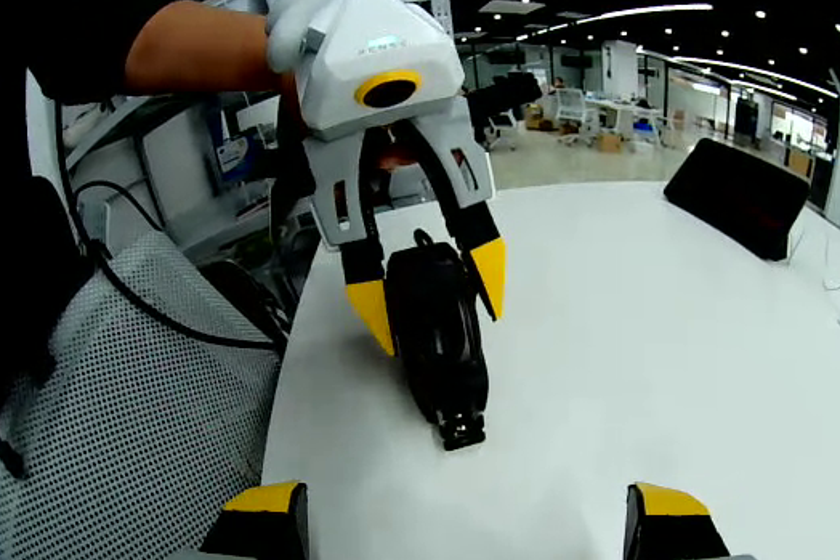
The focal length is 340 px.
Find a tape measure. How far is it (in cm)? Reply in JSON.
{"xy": [440, 337], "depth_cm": 16.8}
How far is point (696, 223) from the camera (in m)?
0.39
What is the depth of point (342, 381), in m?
0.23
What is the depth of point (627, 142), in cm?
340.2
